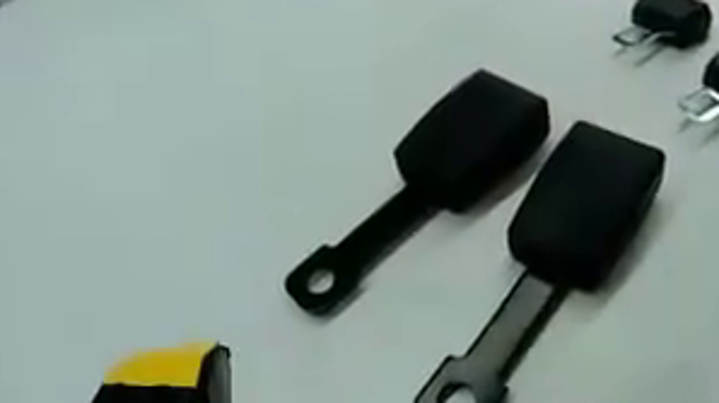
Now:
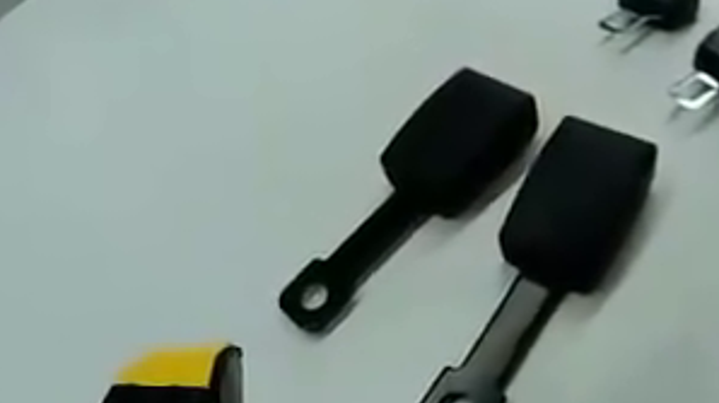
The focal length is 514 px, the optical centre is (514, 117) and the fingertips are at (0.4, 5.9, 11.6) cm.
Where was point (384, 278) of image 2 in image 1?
[392, 267]
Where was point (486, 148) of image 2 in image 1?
[498, 148]
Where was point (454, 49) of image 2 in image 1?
[469, 52]
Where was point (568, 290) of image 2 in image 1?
[572, 288]
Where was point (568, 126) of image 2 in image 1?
[579, 131]
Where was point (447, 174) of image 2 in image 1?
[459, 171]
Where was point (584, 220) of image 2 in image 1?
[591, 221]
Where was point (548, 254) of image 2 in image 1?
[554, 253]
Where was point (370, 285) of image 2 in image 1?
[377, 274]
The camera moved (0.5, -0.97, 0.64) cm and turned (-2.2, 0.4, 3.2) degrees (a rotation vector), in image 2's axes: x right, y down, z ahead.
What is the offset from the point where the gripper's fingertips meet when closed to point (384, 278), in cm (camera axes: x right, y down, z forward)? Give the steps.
In image 1: (392, 267)
Lens distortion: too large to triangulate
Depth ≈ 22.3 cm
Right of the camera ≈ -6.0 cm
Down from the camera ≈ 7.4 cm
From the fingertips = (right, down, depth) - fingertips = (-6.0, 7.4, 22.3) - (0.4, 5.9, 11.6) = (-6.4, 1.5, 10.7) cm
Between the fingers? no
